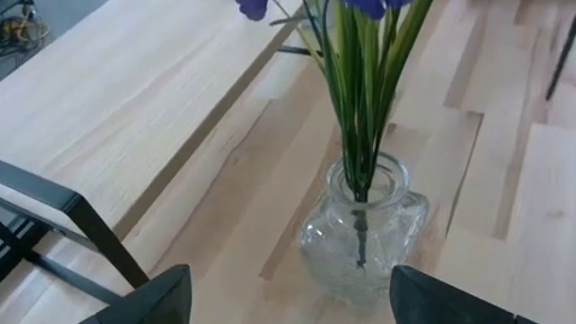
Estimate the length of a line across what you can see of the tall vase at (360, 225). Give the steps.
True span ≈ 6.4 cm
Endpoints: (318, 205), (412, 249)
Apparent span = sqrt((412 - 318)^2 + (249 - 205)^2) = 104 px
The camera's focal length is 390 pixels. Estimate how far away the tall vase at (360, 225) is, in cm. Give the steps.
Depth = focal length * true span / apparent span = 390 * 6.4 / 104 = 24.0 cm
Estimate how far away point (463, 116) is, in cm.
41.0
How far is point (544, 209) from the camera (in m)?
0.33
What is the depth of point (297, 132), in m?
0.44
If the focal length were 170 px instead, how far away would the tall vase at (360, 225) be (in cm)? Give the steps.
Depth = focal length * true span / apparent span = 170 * 6.4 / 104 = 10.5 cm
